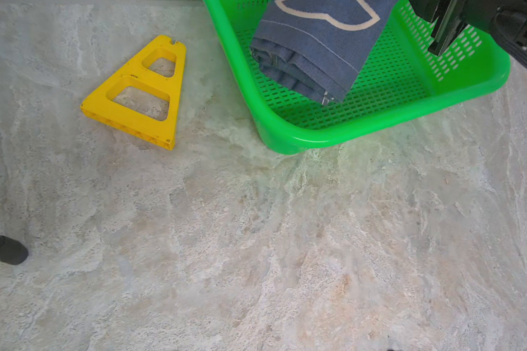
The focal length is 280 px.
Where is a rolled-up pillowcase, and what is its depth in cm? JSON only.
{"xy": [329, 13], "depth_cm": 22.9}
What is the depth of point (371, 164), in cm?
37.0
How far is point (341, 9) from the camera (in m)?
0.228
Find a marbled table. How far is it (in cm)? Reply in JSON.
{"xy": [285, 243], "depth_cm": 30.9}
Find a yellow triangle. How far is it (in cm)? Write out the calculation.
Pixel: (139, 95)
Endpoints: (125, 131), (164, 35)
Span in pixels = √((164 - 125)² + (131 - 35)²) = 104 px
Real span ≈ 11.7 cm
Distance from the camera = focal length × real span / span in pixels = 280 × 11.7 / 104 = 31.5 cm
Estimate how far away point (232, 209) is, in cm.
30.3
